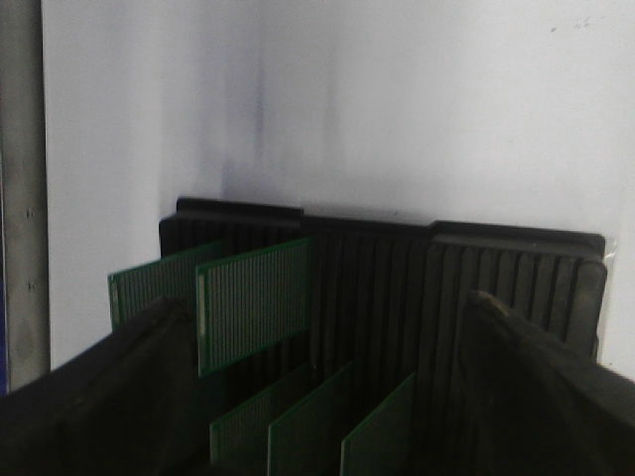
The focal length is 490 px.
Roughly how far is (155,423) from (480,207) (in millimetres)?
239

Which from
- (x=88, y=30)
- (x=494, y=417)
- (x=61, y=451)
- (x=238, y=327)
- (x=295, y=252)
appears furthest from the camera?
(x=88, y=30)

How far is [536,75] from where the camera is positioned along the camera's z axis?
274 mm

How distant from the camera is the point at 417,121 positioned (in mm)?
294

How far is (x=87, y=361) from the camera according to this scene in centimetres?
8.1

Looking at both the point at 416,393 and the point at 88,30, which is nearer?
the point at 416,393

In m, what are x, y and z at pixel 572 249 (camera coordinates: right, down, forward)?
(0.135, 0.018, 0.260)

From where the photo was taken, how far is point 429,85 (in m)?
0.290

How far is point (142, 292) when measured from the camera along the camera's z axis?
0.837 feet

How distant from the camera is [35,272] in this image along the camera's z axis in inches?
14.54

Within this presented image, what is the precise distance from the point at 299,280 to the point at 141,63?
189 mm

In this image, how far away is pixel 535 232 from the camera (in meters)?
0.281

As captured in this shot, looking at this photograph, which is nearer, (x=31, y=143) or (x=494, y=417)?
(x=494, y=417)

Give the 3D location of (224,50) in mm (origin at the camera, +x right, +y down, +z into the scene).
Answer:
(-62, -109, 321)

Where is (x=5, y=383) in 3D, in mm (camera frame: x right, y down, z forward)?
(-227, 121, 354)

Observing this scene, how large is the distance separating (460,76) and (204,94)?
0.165m

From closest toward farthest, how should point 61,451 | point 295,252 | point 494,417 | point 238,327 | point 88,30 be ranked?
point 61,451 < point 494,417 < point 238,327 < point 295,252 < point 88,30

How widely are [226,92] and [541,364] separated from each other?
0.283 m

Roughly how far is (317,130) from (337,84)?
0.031 meters

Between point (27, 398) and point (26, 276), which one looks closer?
point (27, 398)

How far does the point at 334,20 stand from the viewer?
30.0 centimetres

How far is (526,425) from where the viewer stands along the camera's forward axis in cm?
8.5

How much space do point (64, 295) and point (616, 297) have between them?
37.7cm
